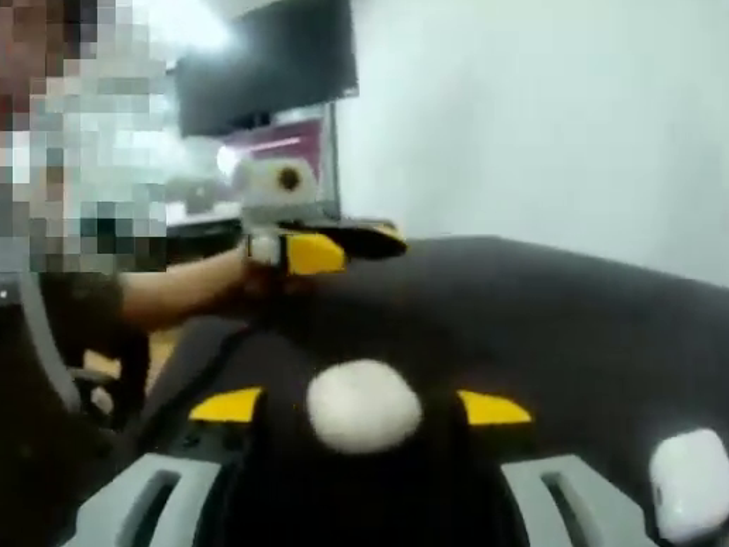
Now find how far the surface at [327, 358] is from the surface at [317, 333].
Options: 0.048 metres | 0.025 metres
0.048 metres
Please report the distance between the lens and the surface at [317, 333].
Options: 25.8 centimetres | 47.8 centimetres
25.8 centimetres
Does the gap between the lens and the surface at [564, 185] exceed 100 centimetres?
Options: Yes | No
No
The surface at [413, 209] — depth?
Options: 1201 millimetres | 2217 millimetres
1201 millimetres
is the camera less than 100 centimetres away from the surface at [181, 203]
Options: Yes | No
No
